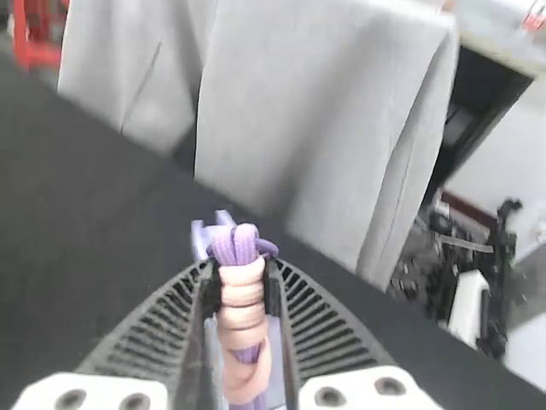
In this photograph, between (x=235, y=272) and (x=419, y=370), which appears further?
(x=419, y=370)

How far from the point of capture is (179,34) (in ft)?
1.655

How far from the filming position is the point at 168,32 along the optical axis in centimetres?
50.0

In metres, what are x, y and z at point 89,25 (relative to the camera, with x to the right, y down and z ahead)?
(-0.244, -0.231, 0.495)

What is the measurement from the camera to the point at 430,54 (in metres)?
0.432

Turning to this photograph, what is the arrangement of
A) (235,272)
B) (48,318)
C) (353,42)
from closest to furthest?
(235,272), (48,318), (353,42)

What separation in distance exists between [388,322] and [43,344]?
31.5 centimetres

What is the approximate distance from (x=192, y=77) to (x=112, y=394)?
521 millimetres

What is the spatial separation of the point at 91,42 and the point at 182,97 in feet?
0.429

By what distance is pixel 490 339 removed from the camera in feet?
3.036

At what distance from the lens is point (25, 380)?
11.52 inches

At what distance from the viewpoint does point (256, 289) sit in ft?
0.418

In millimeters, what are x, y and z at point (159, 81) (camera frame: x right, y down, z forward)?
(-165, -170, 530)

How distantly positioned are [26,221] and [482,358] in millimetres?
473

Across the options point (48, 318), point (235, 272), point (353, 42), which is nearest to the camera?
point (235, 272)

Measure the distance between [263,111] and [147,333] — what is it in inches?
17.58

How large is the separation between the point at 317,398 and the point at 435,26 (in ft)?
1.463

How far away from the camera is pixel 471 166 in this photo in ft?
4.733

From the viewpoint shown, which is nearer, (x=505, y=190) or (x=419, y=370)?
(x=419, y=370)

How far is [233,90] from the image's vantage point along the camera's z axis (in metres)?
0.503

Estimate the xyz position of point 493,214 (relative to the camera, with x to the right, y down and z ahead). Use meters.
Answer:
(0.815, 0.035, 1.470)

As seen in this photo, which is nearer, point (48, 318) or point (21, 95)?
point (48, 318)

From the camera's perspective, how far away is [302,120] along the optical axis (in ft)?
1.667
